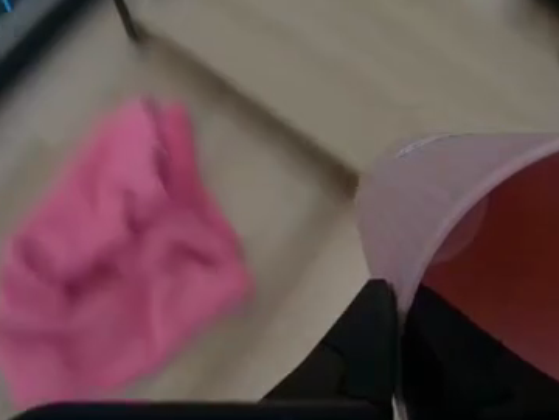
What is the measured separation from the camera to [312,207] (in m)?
0.43

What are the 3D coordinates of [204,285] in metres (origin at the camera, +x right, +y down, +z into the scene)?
(-0.055, 0.057, 0.389)

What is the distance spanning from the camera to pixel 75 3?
1.459 ft

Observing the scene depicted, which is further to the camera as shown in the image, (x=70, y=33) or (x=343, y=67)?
(x=70, y=33)

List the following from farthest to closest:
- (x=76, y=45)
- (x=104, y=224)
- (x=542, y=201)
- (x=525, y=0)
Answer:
(x=525, y=0), (x=76, y=45), (x=104, y=224), (x=542, y=201)

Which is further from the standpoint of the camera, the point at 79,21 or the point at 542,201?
the point at 79,21

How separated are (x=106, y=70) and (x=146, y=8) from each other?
0.07 meters

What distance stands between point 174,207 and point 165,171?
1.19 inches

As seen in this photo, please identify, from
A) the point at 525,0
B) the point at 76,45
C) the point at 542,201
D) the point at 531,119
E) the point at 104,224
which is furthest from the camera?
the point at 525,0

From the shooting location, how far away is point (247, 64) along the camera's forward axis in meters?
0.41

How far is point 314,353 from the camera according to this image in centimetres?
7.1

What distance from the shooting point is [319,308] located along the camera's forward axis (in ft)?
1.34

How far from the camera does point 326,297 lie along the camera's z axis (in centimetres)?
41.2

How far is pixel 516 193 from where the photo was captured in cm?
16.7

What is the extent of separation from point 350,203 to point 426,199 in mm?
321

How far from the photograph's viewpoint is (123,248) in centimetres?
37.7

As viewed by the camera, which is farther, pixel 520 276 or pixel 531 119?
pixel 531 119

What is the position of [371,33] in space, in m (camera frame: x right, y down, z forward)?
(0.079, -0.150, 0.423)

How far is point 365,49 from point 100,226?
0.821 feet

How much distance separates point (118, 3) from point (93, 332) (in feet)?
0.80

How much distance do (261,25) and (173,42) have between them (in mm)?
71

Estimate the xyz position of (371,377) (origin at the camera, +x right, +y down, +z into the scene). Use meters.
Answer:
(0.012, 0.021, 0.063)

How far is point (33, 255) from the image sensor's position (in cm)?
37.1
